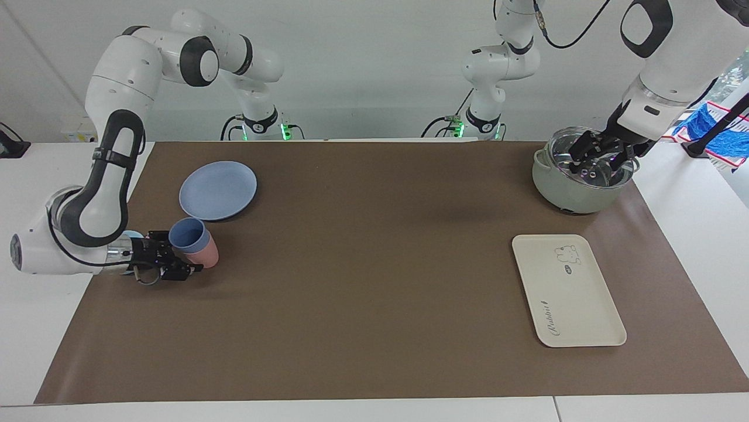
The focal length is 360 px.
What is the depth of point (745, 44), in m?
0.46
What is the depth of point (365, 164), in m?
1.19
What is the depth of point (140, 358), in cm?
82.4
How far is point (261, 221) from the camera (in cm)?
104.7
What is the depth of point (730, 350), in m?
0.87
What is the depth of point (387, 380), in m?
0.81
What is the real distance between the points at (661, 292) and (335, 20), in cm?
149.1
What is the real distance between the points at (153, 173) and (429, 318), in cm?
95.6
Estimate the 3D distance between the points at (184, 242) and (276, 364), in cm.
40.1
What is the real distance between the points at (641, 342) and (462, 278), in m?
0.44
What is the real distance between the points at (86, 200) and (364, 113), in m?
1.47
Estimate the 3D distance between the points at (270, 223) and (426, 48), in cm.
111.0
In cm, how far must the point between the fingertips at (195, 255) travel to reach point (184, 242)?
4.6
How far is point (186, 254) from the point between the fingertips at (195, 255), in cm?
7.4
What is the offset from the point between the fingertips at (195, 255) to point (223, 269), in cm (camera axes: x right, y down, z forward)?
6.3, 4.1, 2.1
